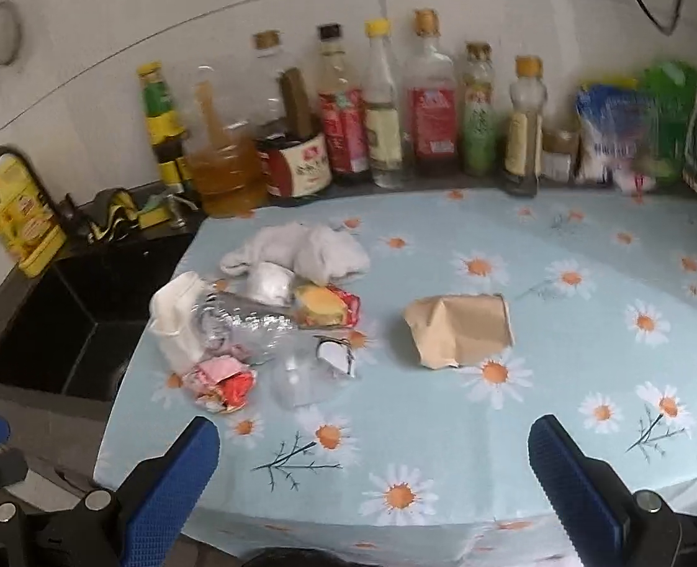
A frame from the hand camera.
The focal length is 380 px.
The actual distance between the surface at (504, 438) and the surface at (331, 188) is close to 44 centimeters.
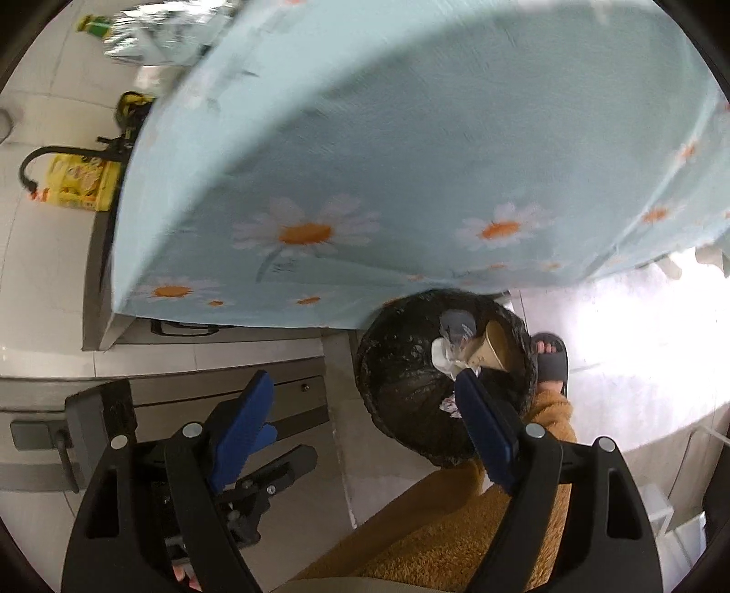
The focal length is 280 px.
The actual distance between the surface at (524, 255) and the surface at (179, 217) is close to 21 centimeters.
